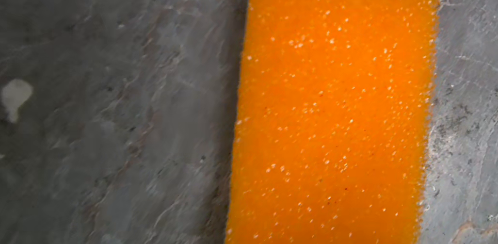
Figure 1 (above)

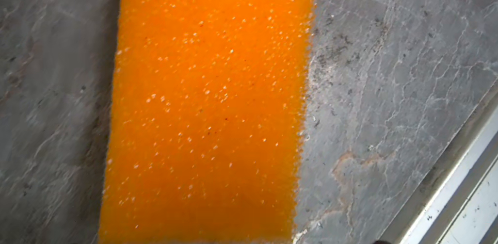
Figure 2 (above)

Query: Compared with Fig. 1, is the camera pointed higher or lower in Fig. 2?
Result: Lower
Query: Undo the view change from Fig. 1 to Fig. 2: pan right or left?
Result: Left
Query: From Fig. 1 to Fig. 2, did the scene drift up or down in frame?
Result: Up
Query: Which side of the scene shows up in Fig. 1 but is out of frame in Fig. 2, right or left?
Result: Left
